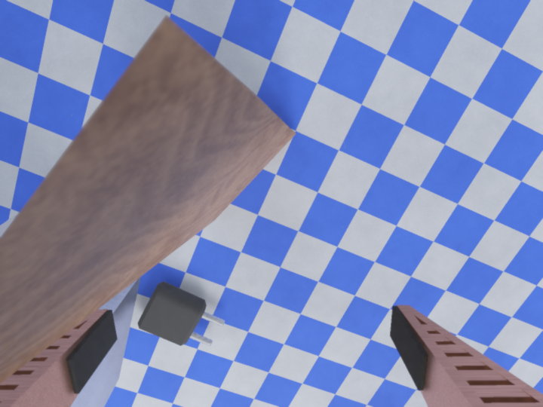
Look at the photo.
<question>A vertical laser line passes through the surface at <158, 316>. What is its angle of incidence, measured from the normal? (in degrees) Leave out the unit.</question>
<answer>0</answer>
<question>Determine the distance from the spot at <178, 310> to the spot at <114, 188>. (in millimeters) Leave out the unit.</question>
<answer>192</answer>
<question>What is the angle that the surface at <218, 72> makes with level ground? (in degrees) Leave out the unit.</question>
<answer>79</answer>
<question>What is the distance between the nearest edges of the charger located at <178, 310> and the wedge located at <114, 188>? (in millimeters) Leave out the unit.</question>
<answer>54</answer>
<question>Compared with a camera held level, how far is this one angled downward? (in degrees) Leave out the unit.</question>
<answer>72</answer>
